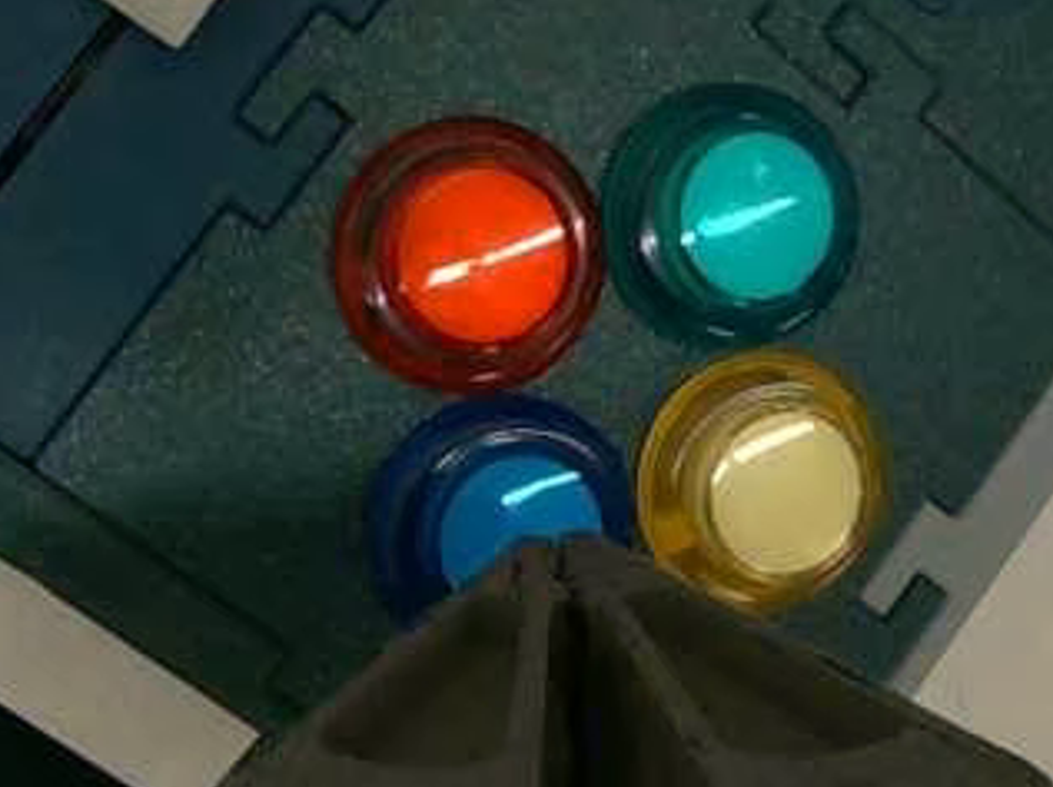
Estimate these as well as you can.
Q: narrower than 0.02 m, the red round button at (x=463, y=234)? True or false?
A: false
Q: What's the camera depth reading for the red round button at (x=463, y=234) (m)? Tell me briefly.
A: The depth of the red round button at (x=463, y=234) is 0.170 m.
